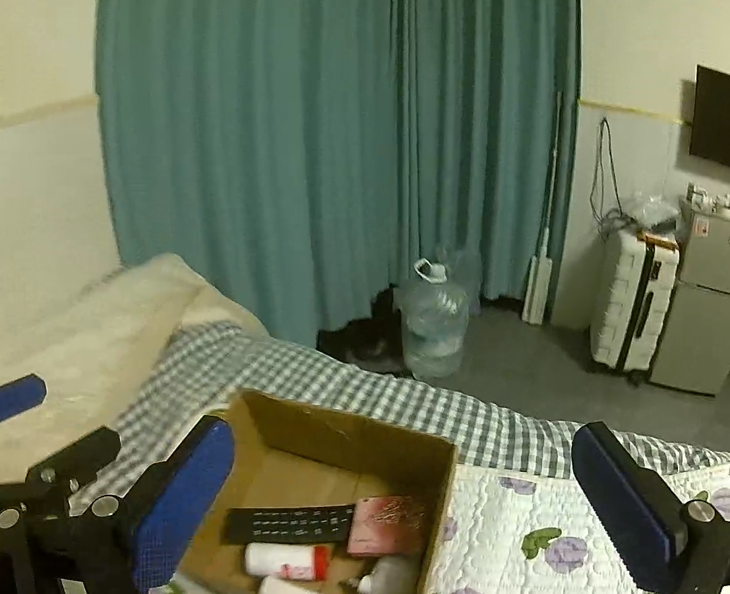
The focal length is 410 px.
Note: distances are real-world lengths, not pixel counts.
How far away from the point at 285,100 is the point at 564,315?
5.528ft

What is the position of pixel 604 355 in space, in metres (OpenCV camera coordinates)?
(1.010, 0.248, 1.503)

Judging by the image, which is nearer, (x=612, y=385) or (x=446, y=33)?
(x=612, y=385)

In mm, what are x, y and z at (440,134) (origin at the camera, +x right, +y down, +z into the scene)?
(380, -851, 1993)

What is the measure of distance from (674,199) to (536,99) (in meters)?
0.809

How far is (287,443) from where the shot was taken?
423mm

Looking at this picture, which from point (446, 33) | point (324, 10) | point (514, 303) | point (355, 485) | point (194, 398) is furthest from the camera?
point (514, 303)

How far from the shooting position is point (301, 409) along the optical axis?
0.372m

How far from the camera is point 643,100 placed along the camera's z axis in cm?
136.5

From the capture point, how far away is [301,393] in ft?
1.781

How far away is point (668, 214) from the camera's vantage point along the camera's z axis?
4.053ft

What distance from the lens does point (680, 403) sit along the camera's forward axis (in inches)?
52.16

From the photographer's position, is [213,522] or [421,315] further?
[421,315]

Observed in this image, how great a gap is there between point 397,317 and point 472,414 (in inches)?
59.81

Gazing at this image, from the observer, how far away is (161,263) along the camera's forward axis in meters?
0.851

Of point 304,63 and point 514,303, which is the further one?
point 514,303

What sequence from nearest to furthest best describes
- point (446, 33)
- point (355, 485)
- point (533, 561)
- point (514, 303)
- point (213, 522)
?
point (533, 561) → point (213, 522) → point (355, 485) → point (446, 33) → point (514, 303)

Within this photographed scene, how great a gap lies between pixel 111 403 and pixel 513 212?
1941 millimetres

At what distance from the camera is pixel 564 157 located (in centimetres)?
169.4

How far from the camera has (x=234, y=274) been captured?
1330 millimetres

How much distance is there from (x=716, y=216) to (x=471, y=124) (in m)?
1.252

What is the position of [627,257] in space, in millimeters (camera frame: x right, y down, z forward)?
(989, -154, 1311)

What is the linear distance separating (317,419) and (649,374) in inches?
66.53
